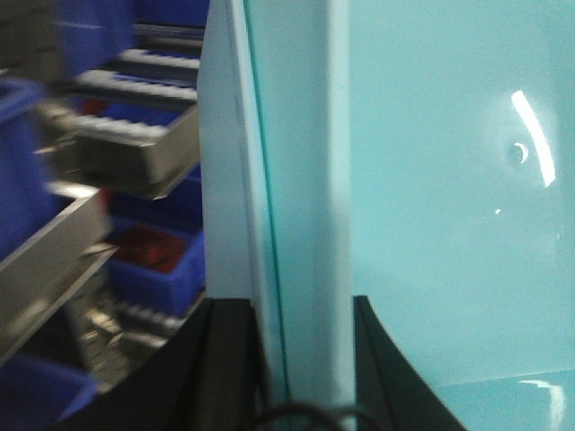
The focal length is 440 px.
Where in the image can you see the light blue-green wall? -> 296,180
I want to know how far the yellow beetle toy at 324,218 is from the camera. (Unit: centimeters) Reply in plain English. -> I'd need a view that shows the yellow beetle toy, and this one doesn't.
